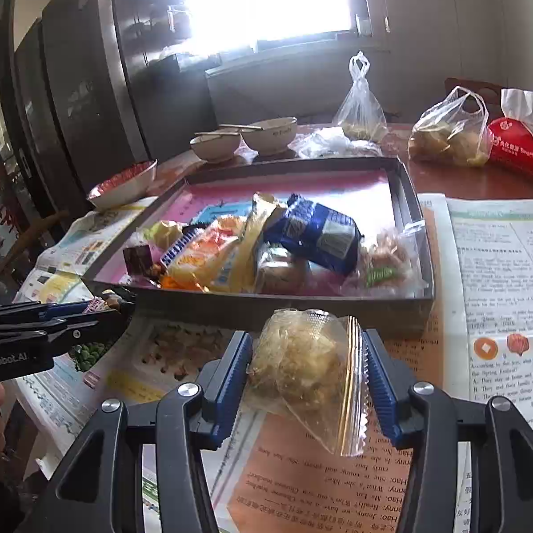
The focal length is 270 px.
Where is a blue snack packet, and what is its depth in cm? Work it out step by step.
Pixel: (313, 230)
Opposite edges: (280, 217), (357, 250)
Span in the image = √((357 − 280)² + (250 − 217)²) = 84 px
Real span ≈ 5.5 cm
Depth = focal length × real span ÷ span in the image = 270 × 5.5 ÷ 84 = 17.7 cm
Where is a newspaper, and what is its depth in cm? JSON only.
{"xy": [278, 481], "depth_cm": 10.8}
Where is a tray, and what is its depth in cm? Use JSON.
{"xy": [394, 317], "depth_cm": 14.9}
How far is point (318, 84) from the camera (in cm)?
110.8
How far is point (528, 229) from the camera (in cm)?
22.5
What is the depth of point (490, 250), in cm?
21.6
